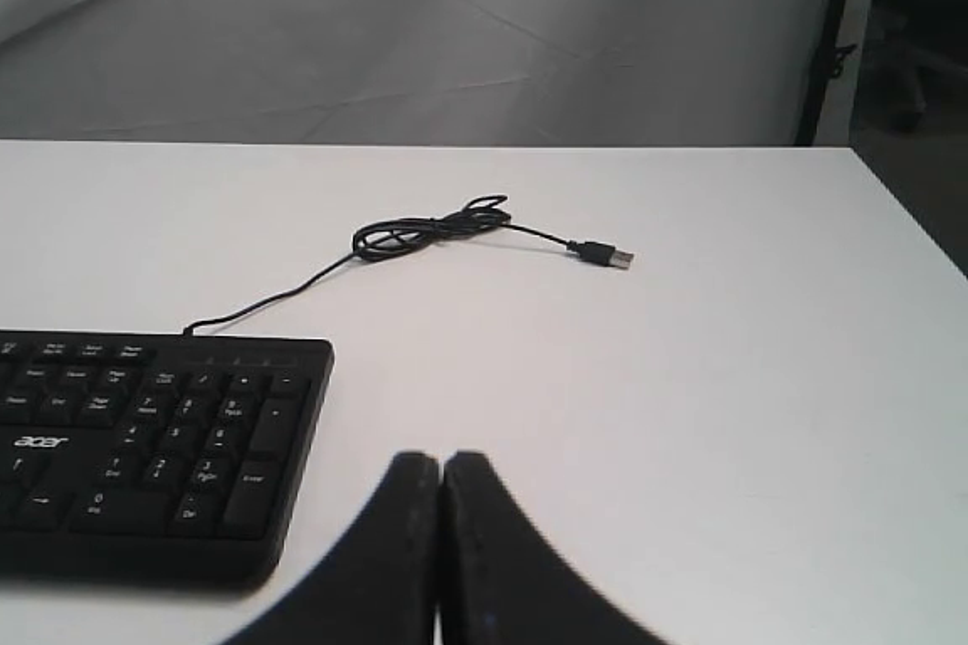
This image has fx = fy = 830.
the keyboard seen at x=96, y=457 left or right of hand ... left
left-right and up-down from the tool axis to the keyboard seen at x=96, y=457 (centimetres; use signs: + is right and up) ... -13, -9
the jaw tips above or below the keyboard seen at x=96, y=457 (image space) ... below
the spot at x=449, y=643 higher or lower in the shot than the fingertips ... lower
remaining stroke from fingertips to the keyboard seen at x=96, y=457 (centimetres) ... 20
